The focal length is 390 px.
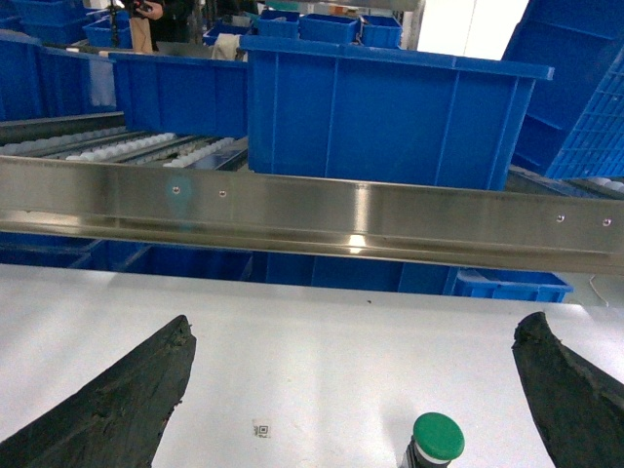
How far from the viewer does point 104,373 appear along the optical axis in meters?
0.082

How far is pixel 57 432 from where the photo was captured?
64 millimetres

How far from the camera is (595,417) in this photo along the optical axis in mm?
73

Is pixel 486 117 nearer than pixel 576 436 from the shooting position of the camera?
No

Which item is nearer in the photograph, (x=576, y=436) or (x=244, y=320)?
(x=576, y=436)

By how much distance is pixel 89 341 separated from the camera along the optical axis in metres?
0.439

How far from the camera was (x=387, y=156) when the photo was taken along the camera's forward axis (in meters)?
0.458

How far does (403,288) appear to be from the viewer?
83.0 cm

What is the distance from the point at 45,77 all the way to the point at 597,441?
1081 mm

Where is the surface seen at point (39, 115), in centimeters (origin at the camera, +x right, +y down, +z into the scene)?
(-60.1, -26.9, 83.8)

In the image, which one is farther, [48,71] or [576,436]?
[48,71]

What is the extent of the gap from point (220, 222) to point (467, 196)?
0.950 feet

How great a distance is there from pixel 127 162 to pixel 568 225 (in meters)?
0.702

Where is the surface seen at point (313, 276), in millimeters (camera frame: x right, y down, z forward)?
(-11, 75, 817)

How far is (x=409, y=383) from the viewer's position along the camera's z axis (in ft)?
1.379

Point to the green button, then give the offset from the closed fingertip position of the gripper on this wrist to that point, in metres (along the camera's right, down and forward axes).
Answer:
(435, 440), offset (0.074, 0.121, 0.178)

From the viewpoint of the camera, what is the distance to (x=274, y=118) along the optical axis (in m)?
0.440

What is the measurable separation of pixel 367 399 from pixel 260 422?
0.109m
